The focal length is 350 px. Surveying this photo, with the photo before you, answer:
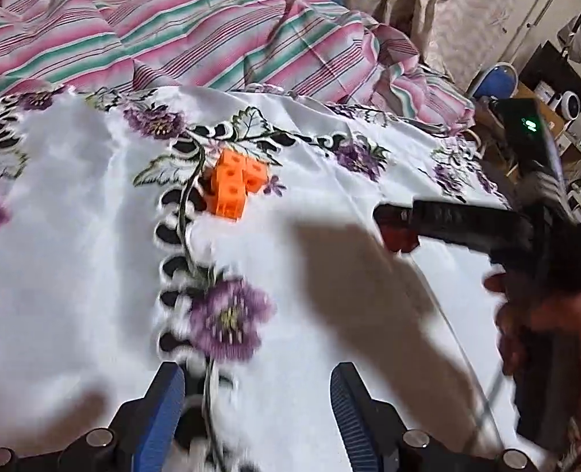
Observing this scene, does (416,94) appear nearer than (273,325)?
No

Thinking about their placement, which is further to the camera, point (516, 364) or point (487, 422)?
point (487, 422)

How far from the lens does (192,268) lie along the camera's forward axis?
214mm

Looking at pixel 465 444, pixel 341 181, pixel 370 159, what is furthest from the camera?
pixel 370 159

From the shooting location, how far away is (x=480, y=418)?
0.223 metres

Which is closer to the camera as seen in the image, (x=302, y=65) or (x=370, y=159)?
(x=370, y=159)

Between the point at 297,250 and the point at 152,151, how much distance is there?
5.76 inches

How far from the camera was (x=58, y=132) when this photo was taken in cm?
25.3

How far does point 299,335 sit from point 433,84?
0.675 m

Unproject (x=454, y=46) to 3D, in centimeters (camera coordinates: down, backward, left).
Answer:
(-85.0, -127.6, -73.5)

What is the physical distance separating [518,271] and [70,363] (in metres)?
0.248

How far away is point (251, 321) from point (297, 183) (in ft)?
0.533

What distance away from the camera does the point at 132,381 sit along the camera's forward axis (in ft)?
0.507

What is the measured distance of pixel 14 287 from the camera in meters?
0.155

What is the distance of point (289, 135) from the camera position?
0.373m

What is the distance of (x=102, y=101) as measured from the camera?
0.984 ft

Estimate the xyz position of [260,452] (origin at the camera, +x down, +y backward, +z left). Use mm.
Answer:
(108, -153, 13)

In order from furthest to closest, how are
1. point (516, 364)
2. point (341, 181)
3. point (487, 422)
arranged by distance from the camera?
point (341, 181), point (487, 422), point (516, 364)

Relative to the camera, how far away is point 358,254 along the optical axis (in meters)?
0.296

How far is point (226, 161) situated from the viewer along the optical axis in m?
0.270

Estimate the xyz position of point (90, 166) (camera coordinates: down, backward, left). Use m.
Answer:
(-0.058, -0.240, 0.153)

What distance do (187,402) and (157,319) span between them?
50 millimetres

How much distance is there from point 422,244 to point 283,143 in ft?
0.588
